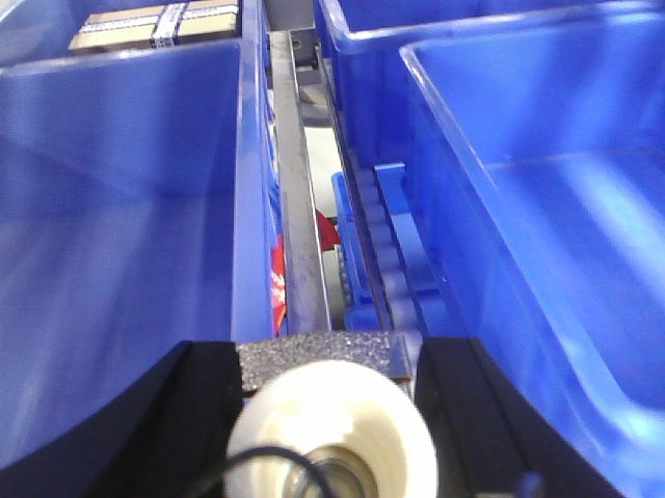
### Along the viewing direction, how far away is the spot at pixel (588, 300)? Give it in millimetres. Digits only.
458

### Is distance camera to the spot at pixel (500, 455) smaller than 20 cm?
yes

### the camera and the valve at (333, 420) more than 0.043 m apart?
yes

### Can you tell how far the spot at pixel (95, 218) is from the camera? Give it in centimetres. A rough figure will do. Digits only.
57

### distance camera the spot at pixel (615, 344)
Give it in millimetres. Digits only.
421

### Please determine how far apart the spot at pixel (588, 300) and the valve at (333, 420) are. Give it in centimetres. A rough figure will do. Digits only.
43

